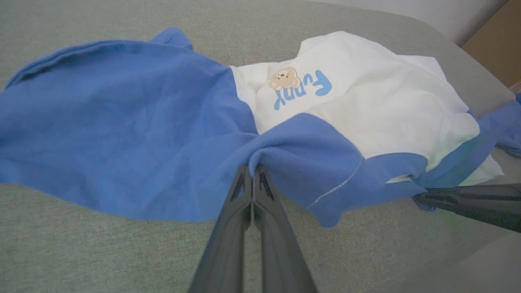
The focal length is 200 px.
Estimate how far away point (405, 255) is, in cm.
18.1
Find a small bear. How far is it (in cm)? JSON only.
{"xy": [284, 78], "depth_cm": 18.5}
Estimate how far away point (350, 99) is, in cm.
18.2
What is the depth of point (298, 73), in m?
0.187
